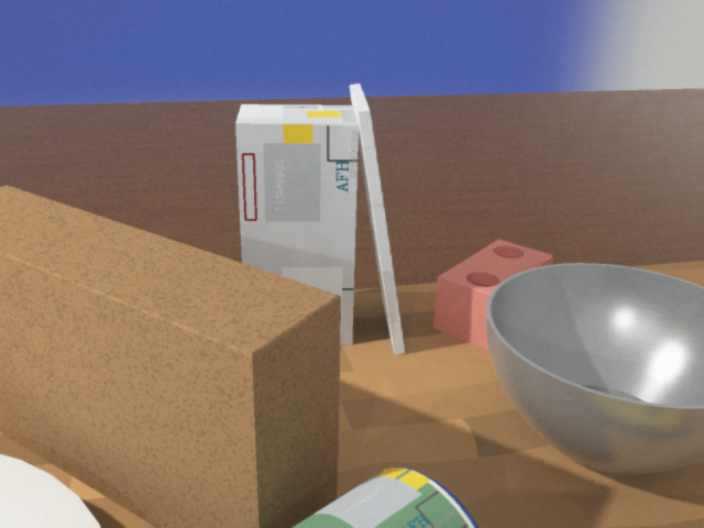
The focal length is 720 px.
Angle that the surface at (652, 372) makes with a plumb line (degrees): 39
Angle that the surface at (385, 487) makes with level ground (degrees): 18
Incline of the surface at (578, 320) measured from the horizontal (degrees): 64
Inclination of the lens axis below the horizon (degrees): 25
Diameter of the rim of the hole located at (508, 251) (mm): 22
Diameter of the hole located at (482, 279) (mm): 22
